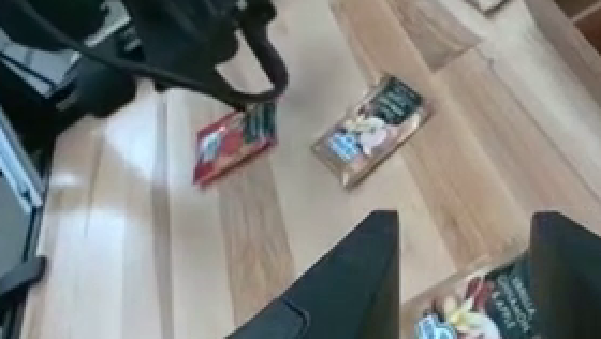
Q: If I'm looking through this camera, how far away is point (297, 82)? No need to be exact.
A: ~0.55 m.
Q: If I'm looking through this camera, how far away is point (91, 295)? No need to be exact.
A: ~0.54 m.
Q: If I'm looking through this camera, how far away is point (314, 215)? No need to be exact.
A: ~0.44 m.
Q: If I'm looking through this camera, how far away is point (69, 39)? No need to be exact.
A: ~0.39 m.
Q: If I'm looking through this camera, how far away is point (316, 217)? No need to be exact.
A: ~0.44 m.
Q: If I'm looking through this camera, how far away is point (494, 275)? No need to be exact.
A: ~0.33 m.
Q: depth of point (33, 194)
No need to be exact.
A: ~0.69 m.
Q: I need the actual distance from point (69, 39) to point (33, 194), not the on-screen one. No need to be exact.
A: ~0.34 m.
